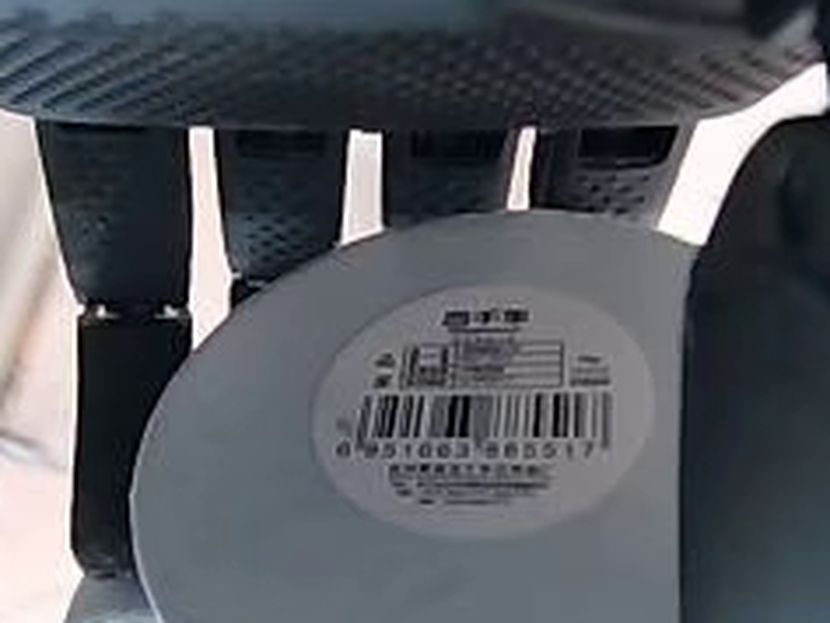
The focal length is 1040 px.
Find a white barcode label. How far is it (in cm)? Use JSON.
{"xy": [485, 414], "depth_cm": 8.9}
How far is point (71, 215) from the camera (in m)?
0.12
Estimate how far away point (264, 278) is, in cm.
13.4
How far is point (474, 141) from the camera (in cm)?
11.9
